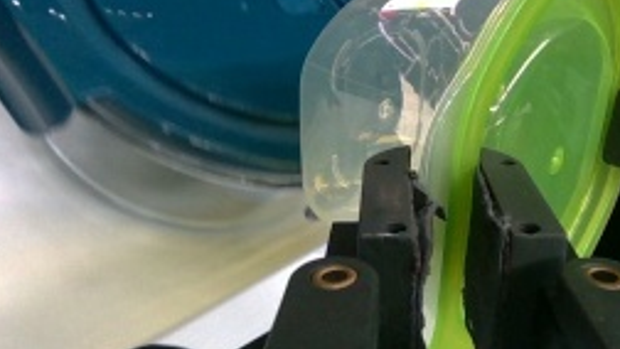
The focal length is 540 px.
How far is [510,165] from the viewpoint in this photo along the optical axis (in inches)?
3.76

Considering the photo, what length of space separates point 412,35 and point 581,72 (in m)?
0.061

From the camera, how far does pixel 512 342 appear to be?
7.6 centimetres

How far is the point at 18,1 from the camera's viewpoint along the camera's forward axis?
16.3cm

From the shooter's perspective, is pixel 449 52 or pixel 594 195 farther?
pixel 594 195

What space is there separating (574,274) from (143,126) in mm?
130

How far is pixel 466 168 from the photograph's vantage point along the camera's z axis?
96 millimetres

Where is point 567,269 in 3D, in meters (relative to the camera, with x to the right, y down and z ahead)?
(0.035, 0.013, 0.068)

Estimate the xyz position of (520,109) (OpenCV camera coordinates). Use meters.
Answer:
(0.061, -0.019, 0.149)

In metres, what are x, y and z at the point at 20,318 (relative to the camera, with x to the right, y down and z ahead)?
(-0.174, 0.088, 0.352)

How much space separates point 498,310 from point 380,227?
2.1 cm

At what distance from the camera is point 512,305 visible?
0.074 meters

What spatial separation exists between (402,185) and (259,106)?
0.104 m

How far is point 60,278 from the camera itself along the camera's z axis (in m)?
0.376

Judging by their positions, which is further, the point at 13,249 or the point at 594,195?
the point at 13,249

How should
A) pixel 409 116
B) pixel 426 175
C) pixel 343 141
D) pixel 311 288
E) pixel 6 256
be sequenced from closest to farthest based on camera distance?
pixel 311 288, pixel 426 175, pixel 409 116, pixel 343 141, pixel 6 256

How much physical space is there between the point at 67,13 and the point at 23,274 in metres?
0.251

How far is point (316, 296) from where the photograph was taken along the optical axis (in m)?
0.068

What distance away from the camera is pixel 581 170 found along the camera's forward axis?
17.0 centimetres

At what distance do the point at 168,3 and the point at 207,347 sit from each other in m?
0.269

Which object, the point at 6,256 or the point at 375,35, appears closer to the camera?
the point at 375,35

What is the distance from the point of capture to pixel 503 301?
7.4 cm

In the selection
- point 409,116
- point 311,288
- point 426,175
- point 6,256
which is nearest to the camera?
point 311,288
